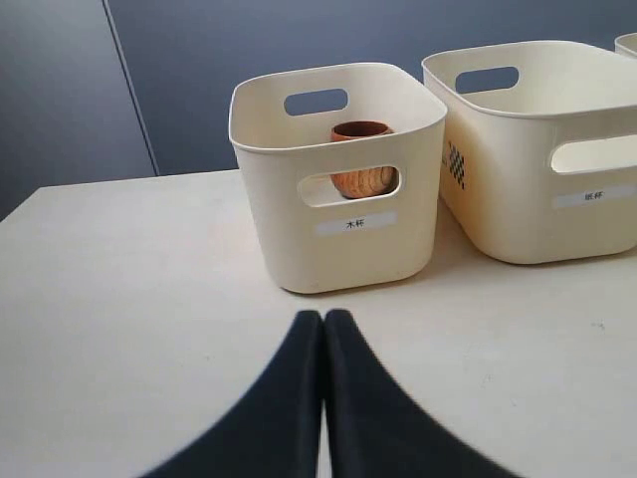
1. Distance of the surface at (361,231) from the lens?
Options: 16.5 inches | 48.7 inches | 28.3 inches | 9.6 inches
16.5 inches
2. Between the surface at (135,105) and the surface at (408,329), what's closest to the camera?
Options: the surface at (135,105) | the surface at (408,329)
the surface at (408,329)
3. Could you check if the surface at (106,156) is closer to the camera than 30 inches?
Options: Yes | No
No
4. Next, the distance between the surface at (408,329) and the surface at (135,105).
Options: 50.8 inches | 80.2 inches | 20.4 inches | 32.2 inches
32.2 inches
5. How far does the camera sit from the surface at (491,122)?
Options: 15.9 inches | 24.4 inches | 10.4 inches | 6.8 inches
15.9 inches
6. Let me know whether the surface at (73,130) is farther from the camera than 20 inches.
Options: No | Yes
Yes
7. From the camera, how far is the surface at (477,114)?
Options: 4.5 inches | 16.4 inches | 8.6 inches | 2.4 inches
16.4 inches
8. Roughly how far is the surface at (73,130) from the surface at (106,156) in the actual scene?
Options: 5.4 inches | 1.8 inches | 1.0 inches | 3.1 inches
3.1 inches
